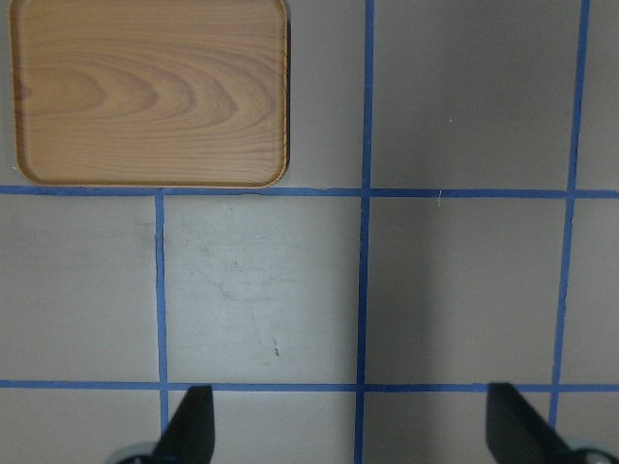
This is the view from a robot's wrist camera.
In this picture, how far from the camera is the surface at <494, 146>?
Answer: Estimated at 0.518 m.
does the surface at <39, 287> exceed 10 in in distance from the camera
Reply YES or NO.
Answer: YES.
